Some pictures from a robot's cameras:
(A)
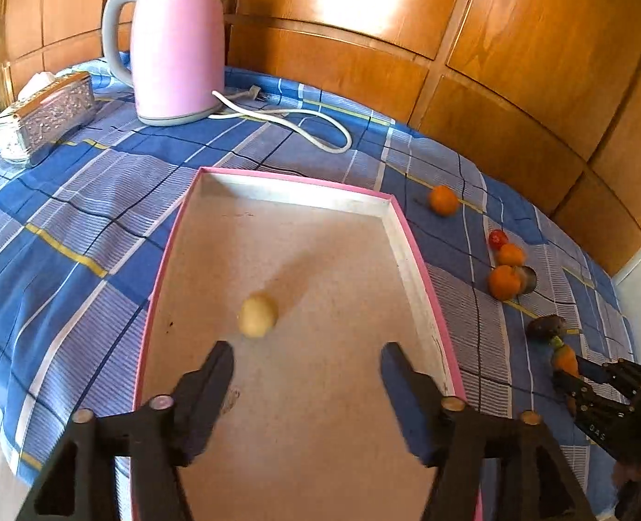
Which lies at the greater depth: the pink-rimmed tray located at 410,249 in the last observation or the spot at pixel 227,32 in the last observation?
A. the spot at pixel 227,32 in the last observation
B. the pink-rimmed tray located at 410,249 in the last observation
A

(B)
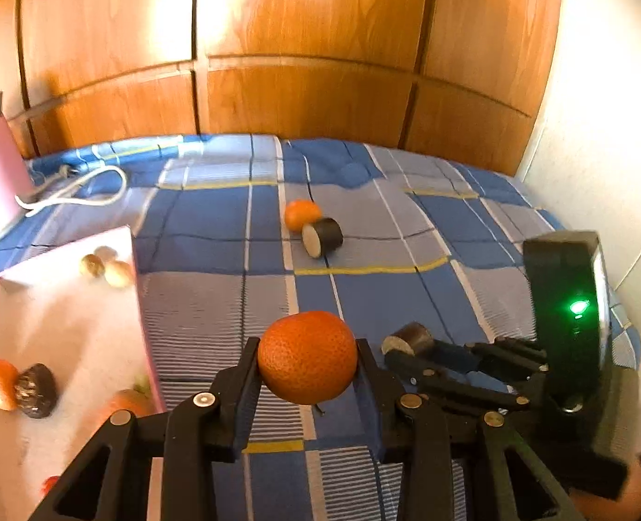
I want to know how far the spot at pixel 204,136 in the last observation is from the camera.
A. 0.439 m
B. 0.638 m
A

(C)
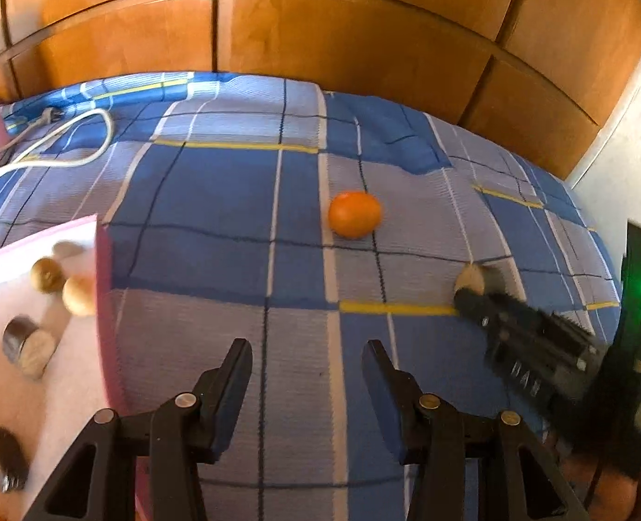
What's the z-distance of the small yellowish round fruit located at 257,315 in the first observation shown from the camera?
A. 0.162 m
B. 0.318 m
A

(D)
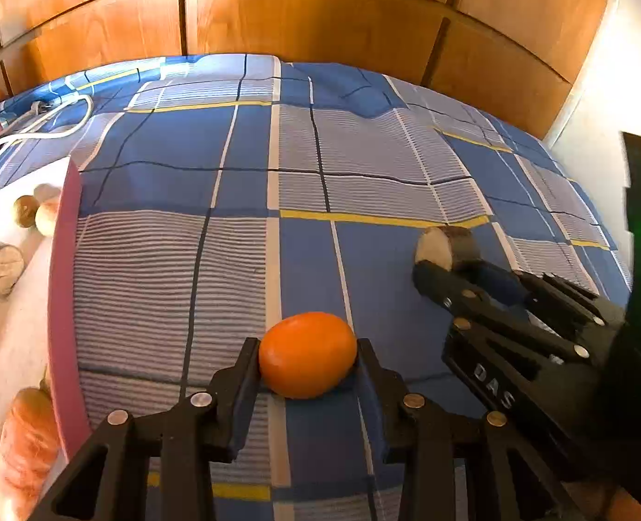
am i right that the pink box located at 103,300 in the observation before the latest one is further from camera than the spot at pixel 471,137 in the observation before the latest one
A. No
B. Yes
A

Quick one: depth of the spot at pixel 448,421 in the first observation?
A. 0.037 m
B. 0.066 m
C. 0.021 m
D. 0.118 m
B

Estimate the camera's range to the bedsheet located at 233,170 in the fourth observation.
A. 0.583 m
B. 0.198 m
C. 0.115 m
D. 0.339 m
B

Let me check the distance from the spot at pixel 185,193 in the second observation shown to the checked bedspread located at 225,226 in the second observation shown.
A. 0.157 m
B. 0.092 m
B

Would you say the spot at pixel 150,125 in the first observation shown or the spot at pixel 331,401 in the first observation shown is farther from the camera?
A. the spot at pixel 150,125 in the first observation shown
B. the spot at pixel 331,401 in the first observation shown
A

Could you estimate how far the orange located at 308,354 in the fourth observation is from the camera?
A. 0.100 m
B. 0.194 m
A

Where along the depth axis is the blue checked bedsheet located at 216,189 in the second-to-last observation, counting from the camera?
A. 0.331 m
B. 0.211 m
B

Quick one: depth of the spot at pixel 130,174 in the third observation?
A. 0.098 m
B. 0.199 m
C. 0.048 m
B

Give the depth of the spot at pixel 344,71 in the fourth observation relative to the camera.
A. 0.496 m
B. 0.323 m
B

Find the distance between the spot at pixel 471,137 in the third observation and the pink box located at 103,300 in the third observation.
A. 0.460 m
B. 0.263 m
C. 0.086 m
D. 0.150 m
A

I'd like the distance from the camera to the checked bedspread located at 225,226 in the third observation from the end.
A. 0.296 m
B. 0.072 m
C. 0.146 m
A

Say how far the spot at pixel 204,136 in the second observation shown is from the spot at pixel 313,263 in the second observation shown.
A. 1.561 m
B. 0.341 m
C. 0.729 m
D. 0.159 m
B

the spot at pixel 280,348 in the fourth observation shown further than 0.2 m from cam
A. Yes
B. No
B

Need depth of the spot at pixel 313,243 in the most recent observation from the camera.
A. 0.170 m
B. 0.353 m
A

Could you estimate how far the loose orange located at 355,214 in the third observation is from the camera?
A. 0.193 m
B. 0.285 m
A

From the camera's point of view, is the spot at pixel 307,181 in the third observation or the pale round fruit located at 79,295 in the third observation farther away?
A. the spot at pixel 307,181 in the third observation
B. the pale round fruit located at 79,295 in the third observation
A

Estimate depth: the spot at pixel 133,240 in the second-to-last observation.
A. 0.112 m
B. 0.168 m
B

